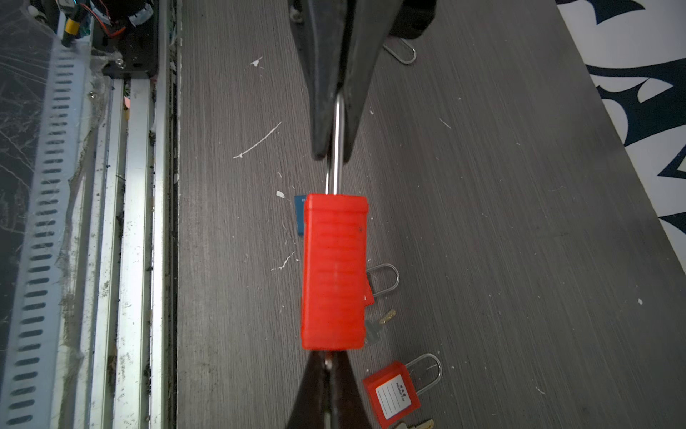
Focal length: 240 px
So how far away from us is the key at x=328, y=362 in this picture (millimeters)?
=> 81 millimeters, roughly.
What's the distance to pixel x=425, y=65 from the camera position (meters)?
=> The depth is 0.395 meters.
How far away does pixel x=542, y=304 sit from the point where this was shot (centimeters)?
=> The camera is 31.5 centimeters from pixel x=542, y=304.
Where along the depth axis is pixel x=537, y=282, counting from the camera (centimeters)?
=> About 32.2 centimeters from the camera.
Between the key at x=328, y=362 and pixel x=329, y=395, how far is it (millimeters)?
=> roughly 10 millimeters
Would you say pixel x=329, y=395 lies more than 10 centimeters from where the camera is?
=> No.
